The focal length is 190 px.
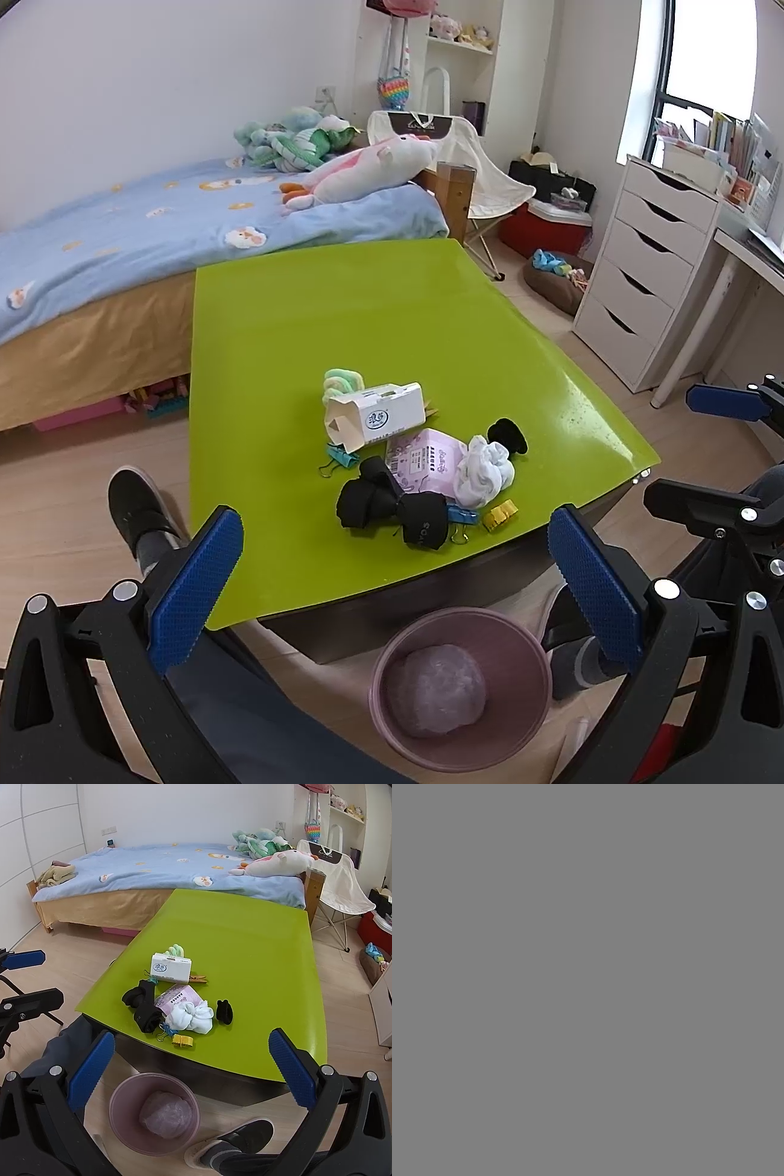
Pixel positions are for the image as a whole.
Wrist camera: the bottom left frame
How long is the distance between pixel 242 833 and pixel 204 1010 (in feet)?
4.913

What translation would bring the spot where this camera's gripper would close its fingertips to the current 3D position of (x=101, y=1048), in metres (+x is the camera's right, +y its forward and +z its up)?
(-0.048, -0.043, -0.001)

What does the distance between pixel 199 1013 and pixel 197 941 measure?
0.217 m

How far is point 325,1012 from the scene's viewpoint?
0.705 meters

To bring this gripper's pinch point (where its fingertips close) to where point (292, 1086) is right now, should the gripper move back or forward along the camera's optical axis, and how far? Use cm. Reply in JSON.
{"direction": "back", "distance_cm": 5.7}

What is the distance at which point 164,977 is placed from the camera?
0.988 ft

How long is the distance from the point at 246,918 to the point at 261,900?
158 mm

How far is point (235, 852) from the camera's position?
1210 mm

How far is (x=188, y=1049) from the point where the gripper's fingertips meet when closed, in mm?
140

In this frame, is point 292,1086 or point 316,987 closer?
point 292,1086

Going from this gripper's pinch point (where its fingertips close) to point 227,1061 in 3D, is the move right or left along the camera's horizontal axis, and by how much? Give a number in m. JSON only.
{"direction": "right", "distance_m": 0.048}

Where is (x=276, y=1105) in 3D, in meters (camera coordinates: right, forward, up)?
(0.273, 0.475, -0.420)

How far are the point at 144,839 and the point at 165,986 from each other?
2000 millimetres

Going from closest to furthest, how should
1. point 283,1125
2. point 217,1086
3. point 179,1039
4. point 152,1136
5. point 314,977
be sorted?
point 179,1039 < point 217,1086 < point 314,977 < point 152,1136 < point 283,1125

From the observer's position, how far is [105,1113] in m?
0.455

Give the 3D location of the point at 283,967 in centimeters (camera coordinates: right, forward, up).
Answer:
(18.6, 36.6, 2.6)

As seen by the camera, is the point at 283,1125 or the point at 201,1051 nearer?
the point at 201,1051

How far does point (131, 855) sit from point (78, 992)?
123.9 cm

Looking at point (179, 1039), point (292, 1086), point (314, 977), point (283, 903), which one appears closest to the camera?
point (292, 1086)

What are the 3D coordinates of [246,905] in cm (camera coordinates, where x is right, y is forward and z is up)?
(16.5, 55.3, 23.9)

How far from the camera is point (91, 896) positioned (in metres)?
0.829

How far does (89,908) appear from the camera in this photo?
35.42 inches

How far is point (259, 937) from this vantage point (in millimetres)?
436

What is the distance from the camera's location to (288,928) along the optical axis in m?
0.467

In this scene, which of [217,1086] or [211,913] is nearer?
[217,1086]

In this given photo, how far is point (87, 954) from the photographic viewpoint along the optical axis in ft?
3.366

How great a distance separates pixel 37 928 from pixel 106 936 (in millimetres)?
1144
